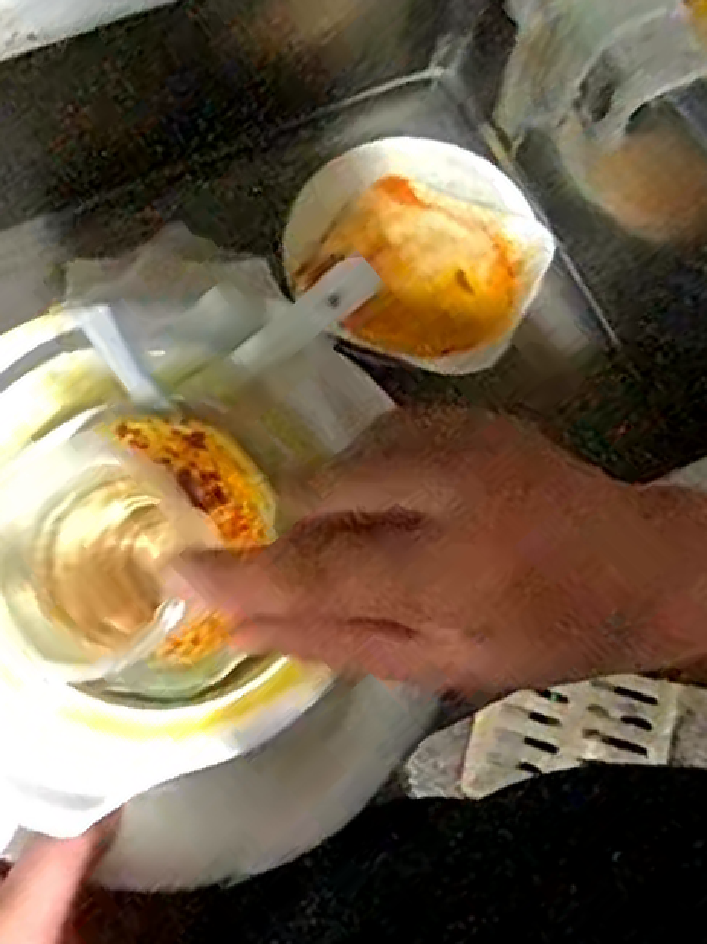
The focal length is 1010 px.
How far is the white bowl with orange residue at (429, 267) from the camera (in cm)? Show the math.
Edge pixels: (299, 190), (527, 314)
True size ≈ 20.3 cm
Apparent size = sqrt((527 - 299)^2 + (314 - 190)^2) = 260 px
Depth = focal length * true size / apparent size = 1010 * 20.3 / 260 = 78.9 cm
